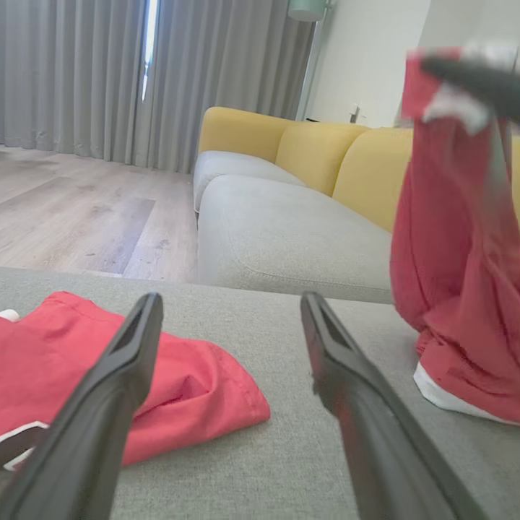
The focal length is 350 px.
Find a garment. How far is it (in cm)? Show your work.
Location: (474, 387)
Opposite edges: (391, 262), (519, 233)
Apparent size = sqrt((519 - 391)^2 + (262 - 233)^2) = 131 px
Physical size: about 9.8 cm
Distance = focal length * physical size / apparent size = 350 * 9.8 / 131 = 26.2 cm
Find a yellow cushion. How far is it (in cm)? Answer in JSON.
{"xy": [313, 141], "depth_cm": 195.9}
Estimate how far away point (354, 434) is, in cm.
7.0
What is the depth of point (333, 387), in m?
0.081
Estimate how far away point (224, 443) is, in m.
0.224
